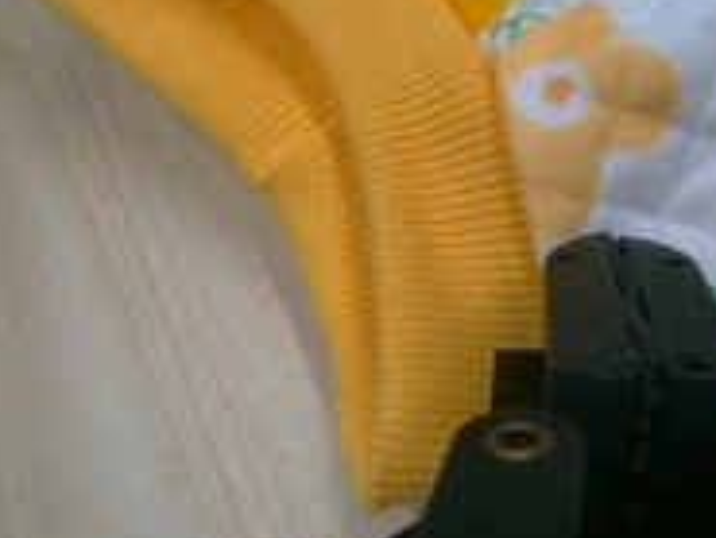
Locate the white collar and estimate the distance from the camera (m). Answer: I don't see any white collar in this image.
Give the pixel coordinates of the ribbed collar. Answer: (361, 141)
